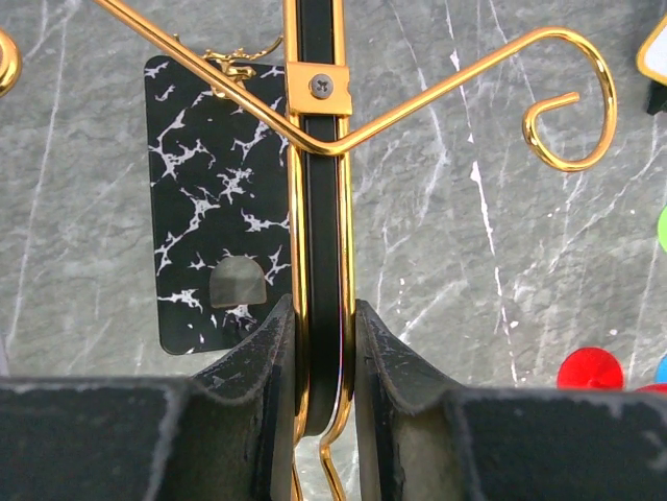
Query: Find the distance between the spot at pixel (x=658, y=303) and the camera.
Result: That's 0.437 metres.
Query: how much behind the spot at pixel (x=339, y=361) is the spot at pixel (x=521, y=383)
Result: Around 0.301 metres, I think.
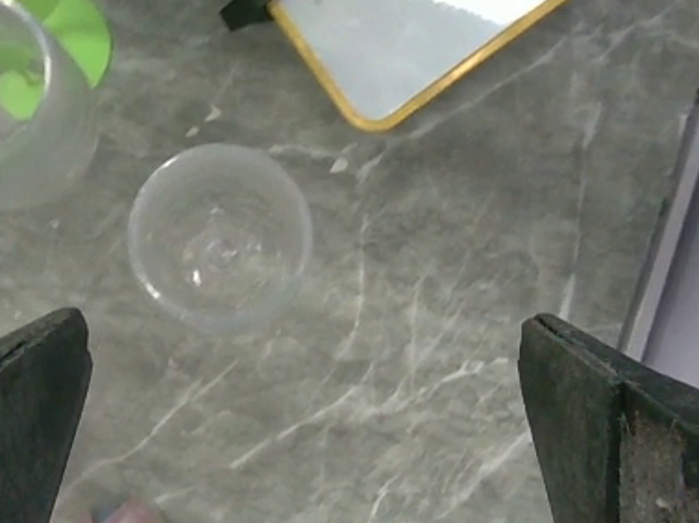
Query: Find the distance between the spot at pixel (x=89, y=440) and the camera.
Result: That's 0.386 metres.
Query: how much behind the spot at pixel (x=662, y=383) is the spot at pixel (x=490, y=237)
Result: Around 0.327 metres, I think.
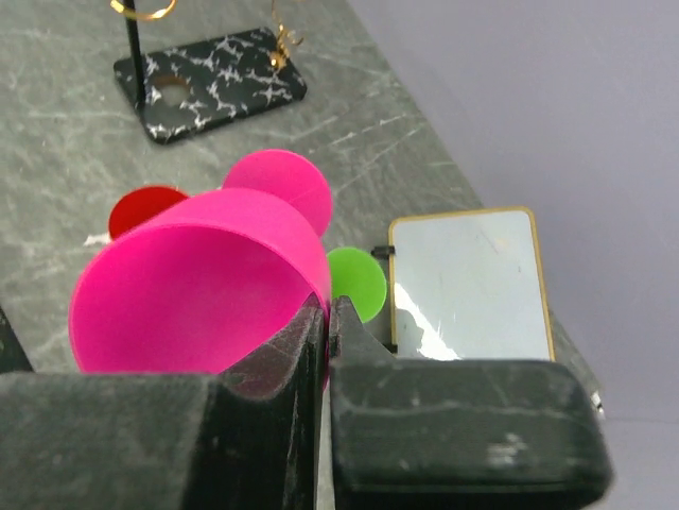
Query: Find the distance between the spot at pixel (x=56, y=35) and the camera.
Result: That's 0.593 metres.
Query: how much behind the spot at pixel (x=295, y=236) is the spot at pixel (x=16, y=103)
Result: Around 0.404 metres, I think.
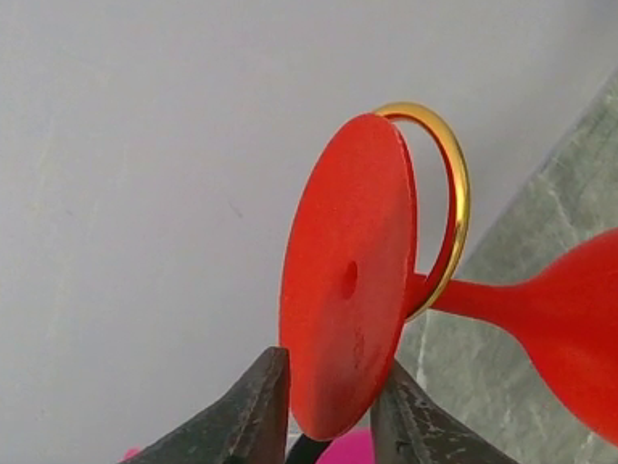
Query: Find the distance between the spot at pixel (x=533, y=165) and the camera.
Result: That's 0.448 metres.
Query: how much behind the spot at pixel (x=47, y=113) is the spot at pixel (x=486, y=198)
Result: Around 0.160 metres, I think.
